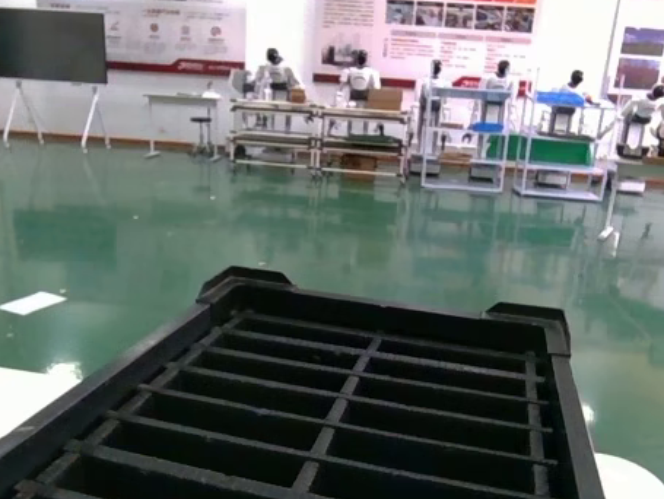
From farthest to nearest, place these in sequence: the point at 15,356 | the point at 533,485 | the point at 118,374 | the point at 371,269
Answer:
1. the point at 371,269
2. the point at 15,356
3. the point at 118,374
4. the point at 533,485

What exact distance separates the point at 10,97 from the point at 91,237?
4.270 meters

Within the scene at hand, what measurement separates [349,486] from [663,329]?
3174 mm

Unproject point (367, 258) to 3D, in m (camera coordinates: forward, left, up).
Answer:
(3.697, -0.228, -0.064)

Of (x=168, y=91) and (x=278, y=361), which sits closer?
(x=278, y=361)

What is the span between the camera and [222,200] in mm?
5010

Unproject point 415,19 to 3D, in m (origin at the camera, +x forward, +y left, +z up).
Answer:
(6.261, -0.906, 2.489)

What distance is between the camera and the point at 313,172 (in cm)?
644.5

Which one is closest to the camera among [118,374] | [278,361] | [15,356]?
[118,374]

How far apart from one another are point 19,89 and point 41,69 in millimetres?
565

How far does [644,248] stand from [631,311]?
4.835 ft

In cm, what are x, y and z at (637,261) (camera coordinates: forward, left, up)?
(403.6, -220.6, -8.9)

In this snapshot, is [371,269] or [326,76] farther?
[326,76]

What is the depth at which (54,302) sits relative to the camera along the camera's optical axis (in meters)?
2.767

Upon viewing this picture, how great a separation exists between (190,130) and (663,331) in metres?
5.542

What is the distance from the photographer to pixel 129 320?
2641 millimetres

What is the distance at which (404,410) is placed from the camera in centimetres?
41.6

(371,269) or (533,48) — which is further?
(533,48)

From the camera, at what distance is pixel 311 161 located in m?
6.394

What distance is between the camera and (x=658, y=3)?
572.2 cm

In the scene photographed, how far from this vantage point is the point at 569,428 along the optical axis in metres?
0.366

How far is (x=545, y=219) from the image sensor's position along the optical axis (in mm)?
5041

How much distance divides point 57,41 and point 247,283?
698.7cm
